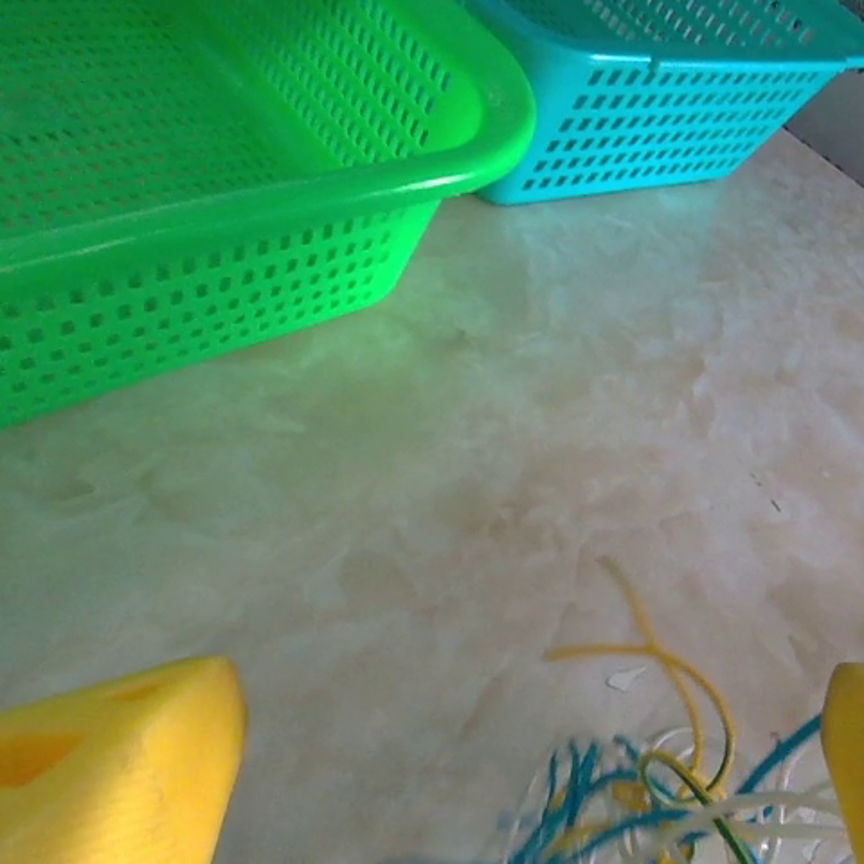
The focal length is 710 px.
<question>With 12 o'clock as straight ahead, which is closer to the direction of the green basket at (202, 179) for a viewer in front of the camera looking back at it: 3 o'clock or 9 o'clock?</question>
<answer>3 o'clock</answer>
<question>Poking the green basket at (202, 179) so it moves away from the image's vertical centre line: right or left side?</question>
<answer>right</answer>
